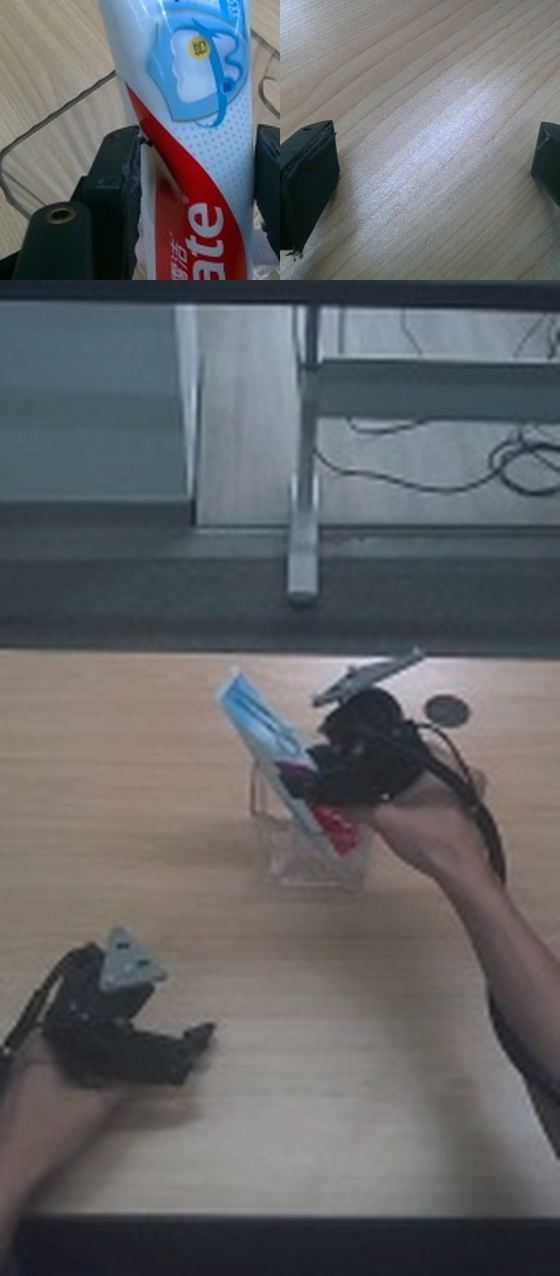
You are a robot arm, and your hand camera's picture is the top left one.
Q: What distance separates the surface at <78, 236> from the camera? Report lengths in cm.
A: I'd estimate 6.3 centimeters.
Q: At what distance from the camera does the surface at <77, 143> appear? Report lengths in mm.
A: 232 millimeters.
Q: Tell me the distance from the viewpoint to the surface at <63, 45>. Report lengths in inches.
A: Its depth is about 10.7 inches.
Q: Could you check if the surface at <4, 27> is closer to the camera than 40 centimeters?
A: yes
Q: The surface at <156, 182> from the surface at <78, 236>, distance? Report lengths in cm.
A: About 3.4 centimeters apart.
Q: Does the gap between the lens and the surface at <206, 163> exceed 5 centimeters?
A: yes
